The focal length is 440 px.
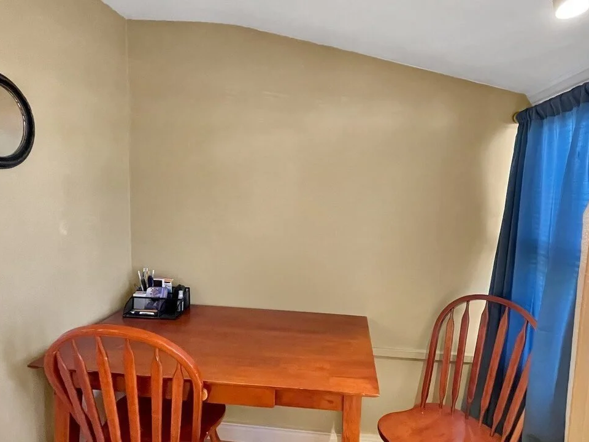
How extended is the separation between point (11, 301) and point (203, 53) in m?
1.36

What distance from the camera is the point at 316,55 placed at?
2116 millimetres

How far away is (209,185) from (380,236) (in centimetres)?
89

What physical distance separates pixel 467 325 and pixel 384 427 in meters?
0.60

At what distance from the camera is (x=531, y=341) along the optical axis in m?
1.80

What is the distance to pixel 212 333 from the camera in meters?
1.91

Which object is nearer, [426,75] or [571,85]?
[571,85]

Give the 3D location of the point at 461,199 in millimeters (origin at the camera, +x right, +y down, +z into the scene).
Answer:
(823, -107, 2095)

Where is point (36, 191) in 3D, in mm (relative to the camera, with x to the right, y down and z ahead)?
(-934, -108, 1649)

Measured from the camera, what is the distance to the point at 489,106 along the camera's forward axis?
6.70 ft

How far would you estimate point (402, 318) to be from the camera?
2.18m

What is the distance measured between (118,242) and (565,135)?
2.04 meters

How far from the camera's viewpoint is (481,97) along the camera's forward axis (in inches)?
80.4

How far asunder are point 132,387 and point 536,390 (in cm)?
136

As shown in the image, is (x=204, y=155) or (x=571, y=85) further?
(x=204, y=155)

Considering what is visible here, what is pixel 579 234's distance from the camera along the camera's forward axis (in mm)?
1413

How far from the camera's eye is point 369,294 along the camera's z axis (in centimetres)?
218

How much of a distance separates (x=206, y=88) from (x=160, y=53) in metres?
0.28

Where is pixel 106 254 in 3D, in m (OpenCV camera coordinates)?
(-0.88, 0.16, 2.11)

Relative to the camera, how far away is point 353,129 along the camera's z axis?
2.12 meters

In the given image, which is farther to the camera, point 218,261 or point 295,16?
point 218,261
